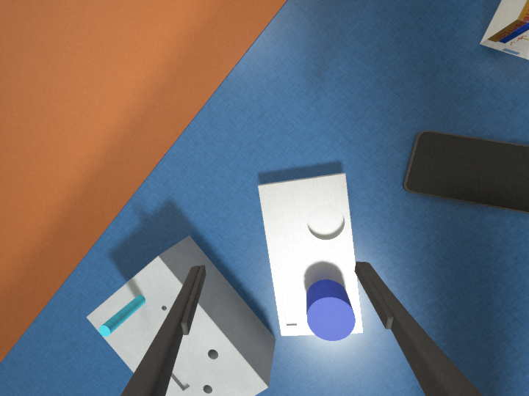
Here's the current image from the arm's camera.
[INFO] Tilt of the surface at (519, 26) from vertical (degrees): 0
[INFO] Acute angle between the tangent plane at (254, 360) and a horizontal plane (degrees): 90
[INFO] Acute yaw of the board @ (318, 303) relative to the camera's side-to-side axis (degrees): 81
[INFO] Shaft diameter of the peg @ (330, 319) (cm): 5.0
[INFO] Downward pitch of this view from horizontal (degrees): 78
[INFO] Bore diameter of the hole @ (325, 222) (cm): 4.2
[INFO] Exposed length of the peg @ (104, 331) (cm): 5.1
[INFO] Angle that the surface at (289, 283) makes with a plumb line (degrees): 90
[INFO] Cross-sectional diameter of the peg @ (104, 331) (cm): 1.1
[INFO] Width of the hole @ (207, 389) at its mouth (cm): 1.1
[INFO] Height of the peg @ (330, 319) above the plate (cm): 3.9
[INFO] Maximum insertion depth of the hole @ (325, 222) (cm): 0.8
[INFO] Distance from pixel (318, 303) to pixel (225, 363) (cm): 12.0
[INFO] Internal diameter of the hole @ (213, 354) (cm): 1.2
